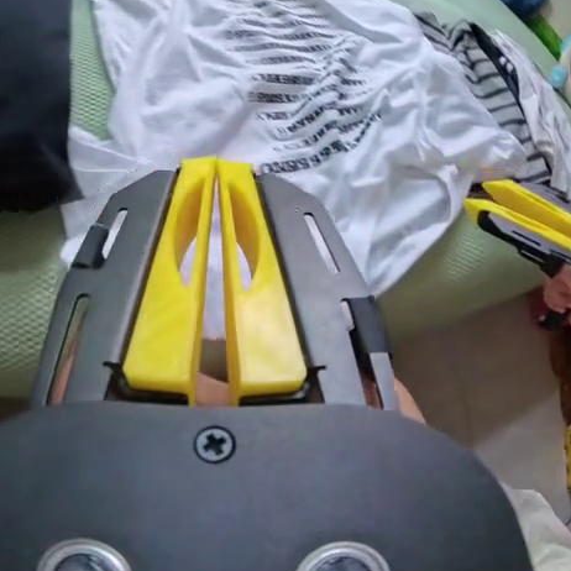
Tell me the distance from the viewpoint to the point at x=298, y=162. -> 40.8 centimetres.
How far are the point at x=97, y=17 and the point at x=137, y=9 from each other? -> 6.7 centimetres.
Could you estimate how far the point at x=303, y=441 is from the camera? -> 5.9 centimetres.
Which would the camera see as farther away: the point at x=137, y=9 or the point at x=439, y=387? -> The point at x=439, y=387.
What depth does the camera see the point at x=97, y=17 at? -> 34.3 centimetres.
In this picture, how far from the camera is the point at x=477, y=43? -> 57.0 centimetres.
